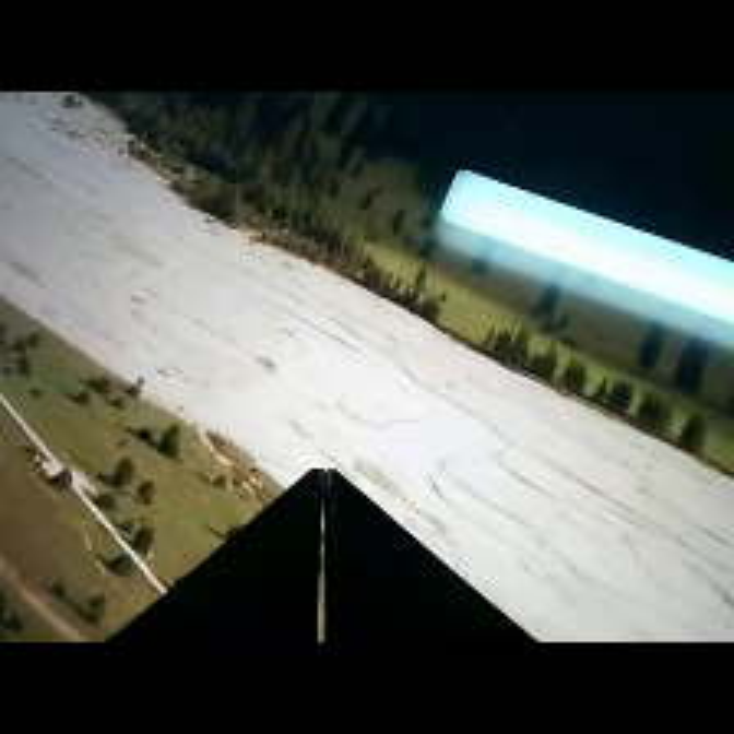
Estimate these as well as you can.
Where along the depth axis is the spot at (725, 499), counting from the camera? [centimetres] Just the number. 22.1
